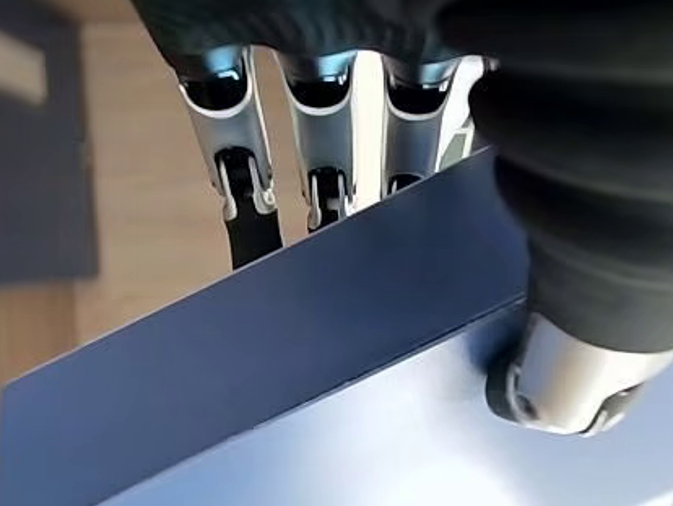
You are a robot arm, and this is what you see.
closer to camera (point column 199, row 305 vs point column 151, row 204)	point column 199, row 305
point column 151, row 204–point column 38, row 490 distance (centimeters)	56.4
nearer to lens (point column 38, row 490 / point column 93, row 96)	point column 38, row 490
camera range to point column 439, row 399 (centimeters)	10.5
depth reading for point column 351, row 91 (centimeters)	14.2
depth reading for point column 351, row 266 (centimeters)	10.7
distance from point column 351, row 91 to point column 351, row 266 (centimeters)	5.7
